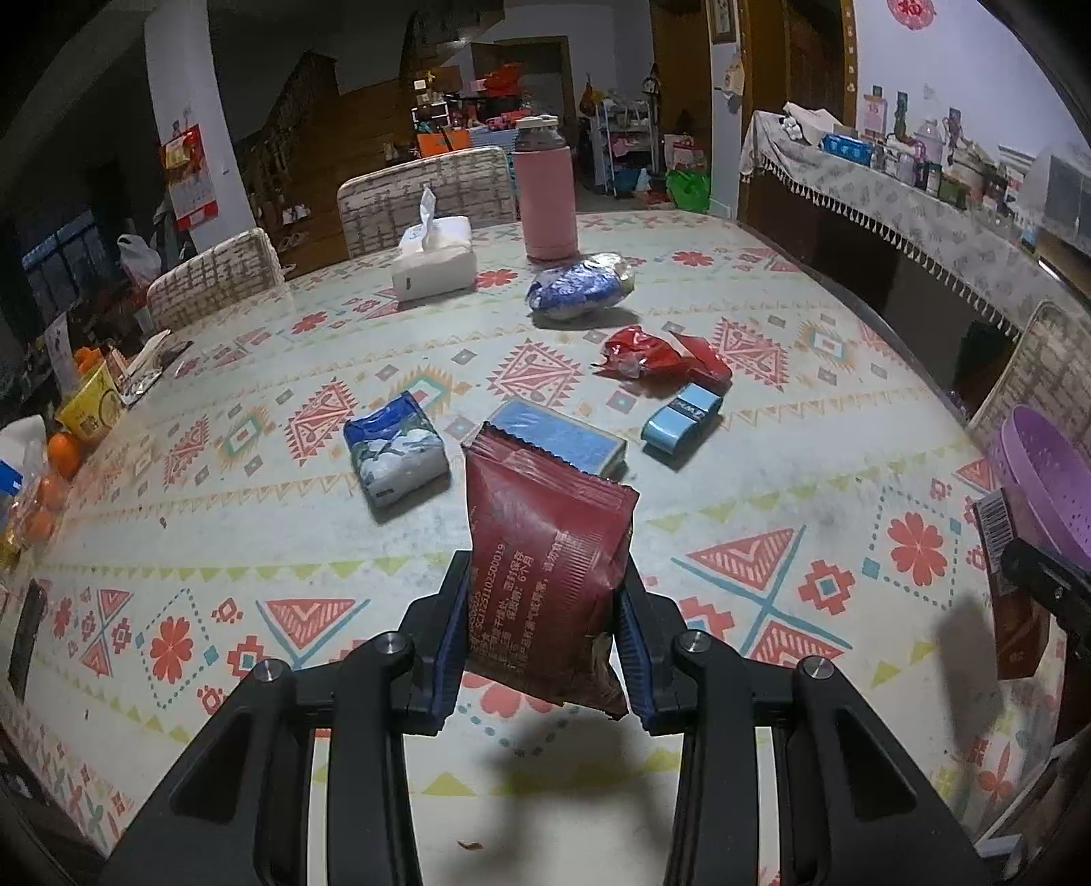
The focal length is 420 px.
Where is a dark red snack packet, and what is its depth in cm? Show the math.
Location: (551, 530)
Endpoints: (470, 566), (622, 574)
Size in the image = √((622 − 470)² + (574 − 566)²) = 152 px
Real size ≈ 3.7 cm
Distance from the camera = focal length × real size / size in the image = 420 × 3.7 / 152 = 10.2 cm
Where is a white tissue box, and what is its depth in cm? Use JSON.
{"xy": [441, 268], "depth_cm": 43.0}
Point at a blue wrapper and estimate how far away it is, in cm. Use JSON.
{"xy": [562, 294], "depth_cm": 35.9}
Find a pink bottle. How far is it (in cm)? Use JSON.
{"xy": [543, 161], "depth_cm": 39.4}
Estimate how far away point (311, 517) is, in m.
0.252
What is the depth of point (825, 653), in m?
0.156
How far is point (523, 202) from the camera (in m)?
0.444
